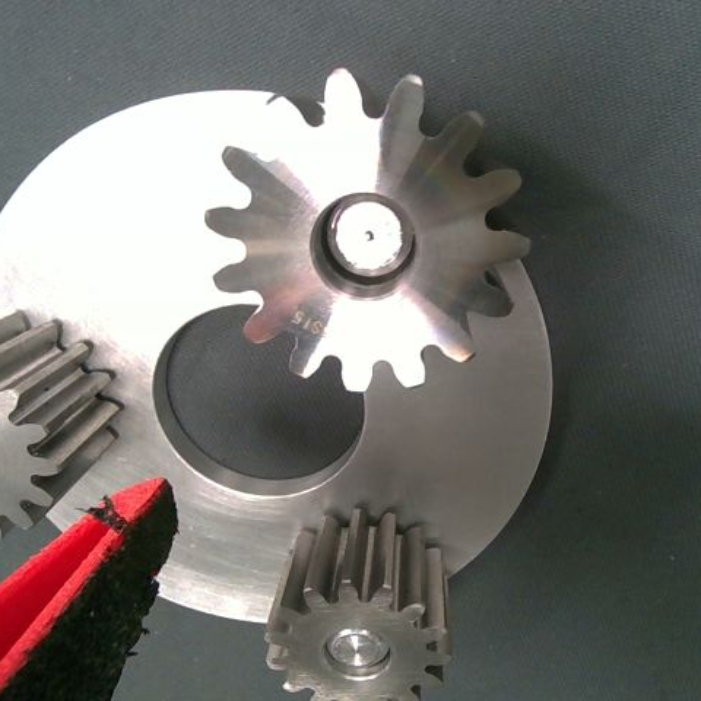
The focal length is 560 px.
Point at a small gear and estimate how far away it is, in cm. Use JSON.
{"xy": [357, 624], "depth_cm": 12.0}
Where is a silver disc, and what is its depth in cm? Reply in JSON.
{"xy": [101, 247], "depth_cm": 12.1}
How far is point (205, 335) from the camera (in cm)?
13.3
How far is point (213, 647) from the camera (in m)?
0.173
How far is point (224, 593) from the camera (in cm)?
15.5
